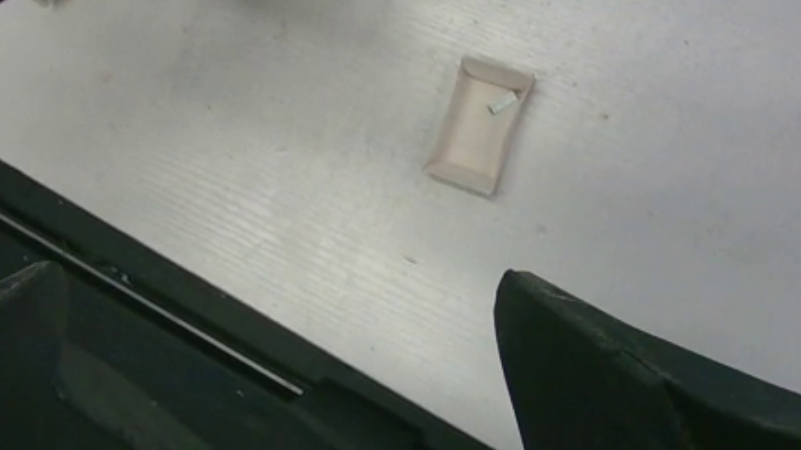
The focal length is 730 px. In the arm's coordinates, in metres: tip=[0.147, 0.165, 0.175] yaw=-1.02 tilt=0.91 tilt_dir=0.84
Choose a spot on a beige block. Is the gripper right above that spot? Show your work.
Beige block: pixel (480, 127)
Spot straight below the gripper: (430, 226)
Gap right in the picture ≈ 0.022 m
Gap up in the picture ≈ 0.043 m
Picture right, in the arm's axes = (cos(yaw), sin(yaw)) = (cos(-1.02), sin(-1.02)) = (0.523, -0.852)
Picture up, in the arm's axes = (-sin(yaw), cos(yaw)) = (0.852, 0.523)
Move = gap right × picture right + gap up × picture up = 0.022 × (0.523, -0.852) + 0.043 × (0.852, 0.523) = (0.048, 0.004) m
Target = tip + move = (0.147, 0.165) + (0.048, 0.004) = (0.195, 0.169) m
Distance to move = √(0.048² + 0.004²) = 0.048 m
Lined up (within 0.02 m)? 0.048 ≥ 0.02, so no
